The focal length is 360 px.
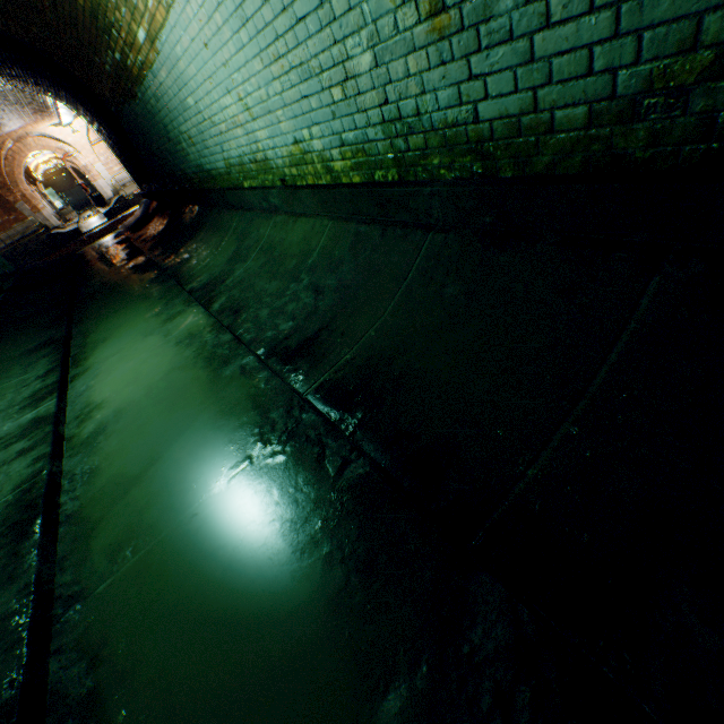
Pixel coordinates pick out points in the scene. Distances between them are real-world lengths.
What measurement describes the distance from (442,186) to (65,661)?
120 inches

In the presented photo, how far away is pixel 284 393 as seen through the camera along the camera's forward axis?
2.47m

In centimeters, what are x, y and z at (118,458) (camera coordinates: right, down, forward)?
(-178, 71, 264)

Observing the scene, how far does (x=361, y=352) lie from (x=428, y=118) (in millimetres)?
1375

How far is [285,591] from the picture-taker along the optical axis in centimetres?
149

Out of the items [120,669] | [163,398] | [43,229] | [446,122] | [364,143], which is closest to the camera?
[120,669]

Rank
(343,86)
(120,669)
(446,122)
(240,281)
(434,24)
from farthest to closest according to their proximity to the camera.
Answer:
(240,281), (343,86), (446,122), (434,24), (120,669)

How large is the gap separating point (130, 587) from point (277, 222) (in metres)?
3.52

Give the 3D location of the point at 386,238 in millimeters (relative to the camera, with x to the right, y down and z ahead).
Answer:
(176, -895, 2615)

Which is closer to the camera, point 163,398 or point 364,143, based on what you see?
point 364,143

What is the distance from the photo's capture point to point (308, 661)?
4.21 feet

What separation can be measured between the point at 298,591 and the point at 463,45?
248 cm

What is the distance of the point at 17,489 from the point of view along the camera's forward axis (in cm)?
258

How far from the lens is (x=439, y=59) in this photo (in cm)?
177

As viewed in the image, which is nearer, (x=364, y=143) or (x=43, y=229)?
(x=364, y=143)

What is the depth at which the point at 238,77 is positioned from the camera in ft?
10.7

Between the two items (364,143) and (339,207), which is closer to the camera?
(364,143)

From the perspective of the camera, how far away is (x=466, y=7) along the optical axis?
1.54m

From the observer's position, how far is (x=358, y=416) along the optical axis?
187 centimetres

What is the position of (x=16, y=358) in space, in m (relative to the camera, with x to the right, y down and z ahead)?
(-4.76, -0.05, 4.98)

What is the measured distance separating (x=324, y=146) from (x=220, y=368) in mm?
2020

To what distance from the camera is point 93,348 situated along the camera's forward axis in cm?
464

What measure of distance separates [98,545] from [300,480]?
128 cm
